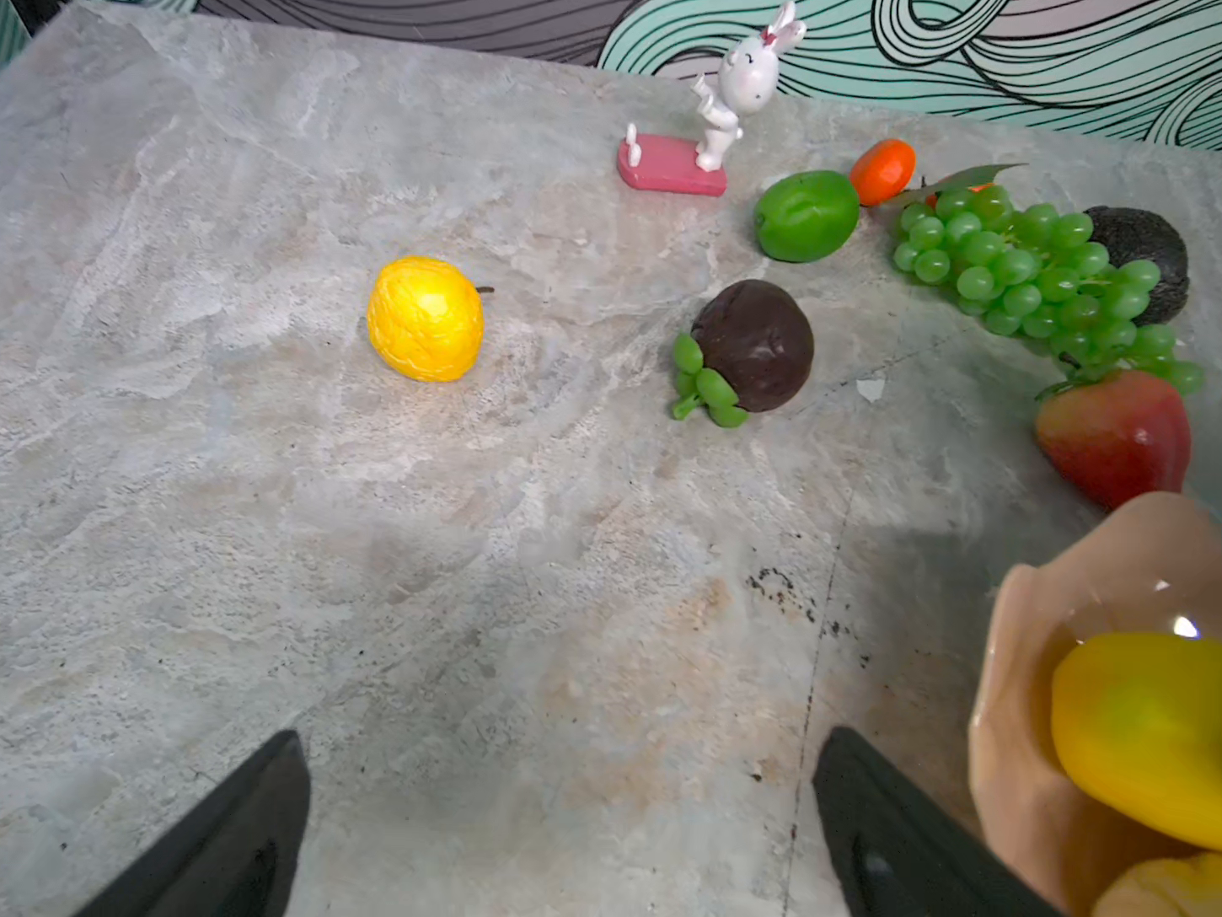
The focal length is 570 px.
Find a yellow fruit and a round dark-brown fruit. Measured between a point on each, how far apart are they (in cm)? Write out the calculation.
Yellow fruit: pixel (425, 312), depth ≈ 25.1 cm
Round dark-brown fruit: pixel (751, 329), depth ≈ 25.9 cm
Gap in the image plane ≈ 14.7 cm
Depth gap = 25.9 − 25.1 = 0.8 cm
Total distance = √(gap in the image plane² + depth gap²) = √(14.7² + 0.8²) = 14.7 cm
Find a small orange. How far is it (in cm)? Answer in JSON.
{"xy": [880, 174], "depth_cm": 39.4}
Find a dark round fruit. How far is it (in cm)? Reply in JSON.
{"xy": [1133, 231], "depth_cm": 35.1}
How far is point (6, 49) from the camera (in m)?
0.443
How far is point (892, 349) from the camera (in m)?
0.343
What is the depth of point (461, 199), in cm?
36.8
